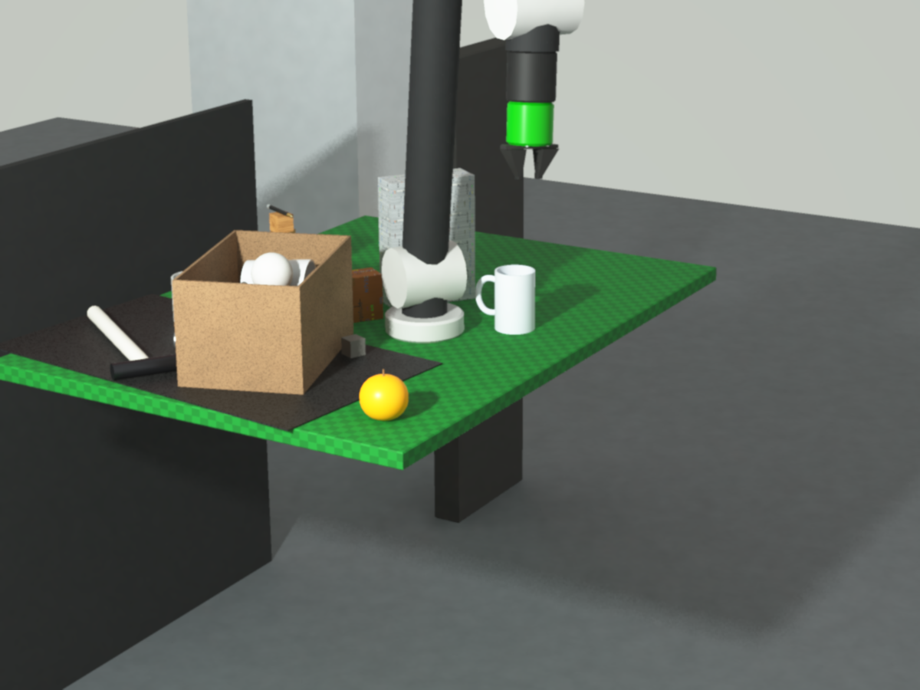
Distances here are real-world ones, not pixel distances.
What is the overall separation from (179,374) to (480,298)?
559mm

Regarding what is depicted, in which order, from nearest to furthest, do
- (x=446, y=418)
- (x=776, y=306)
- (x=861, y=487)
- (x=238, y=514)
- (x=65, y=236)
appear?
(x=446, y=418), (x=65, y=236), (x=238, y=514), (x=861, y=487), (x=776, y=306)

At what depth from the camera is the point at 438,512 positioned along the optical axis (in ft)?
14.853

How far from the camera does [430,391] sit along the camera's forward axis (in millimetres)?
2862

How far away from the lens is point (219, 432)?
406.1 cm

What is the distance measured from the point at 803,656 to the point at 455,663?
2.349 ft

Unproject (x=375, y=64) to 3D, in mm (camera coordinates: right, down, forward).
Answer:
(-236, -780, 5215)

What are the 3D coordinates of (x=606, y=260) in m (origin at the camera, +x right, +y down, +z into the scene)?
(0.278, -0.161, 3.553)

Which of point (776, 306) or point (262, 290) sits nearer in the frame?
point (262, 290)

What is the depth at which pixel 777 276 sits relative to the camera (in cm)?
649.4

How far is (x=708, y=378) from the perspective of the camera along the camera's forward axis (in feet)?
18.013

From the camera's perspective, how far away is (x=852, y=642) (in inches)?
154.05

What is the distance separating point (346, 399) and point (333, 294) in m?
0.230

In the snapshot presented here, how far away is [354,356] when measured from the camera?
3009 mm

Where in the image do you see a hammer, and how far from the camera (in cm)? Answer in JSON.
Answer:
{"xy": [130, 351], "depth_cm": 297.6}

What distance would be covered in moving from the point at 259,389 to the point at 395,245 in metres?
0.480

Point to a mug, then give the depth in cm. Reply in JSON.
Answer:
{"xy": [511, 298], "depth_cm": 310.7}

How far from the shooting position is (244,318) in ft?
9.268

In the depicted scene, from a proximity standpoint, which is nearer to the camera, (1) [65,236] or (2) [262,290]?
(2) [262,290]
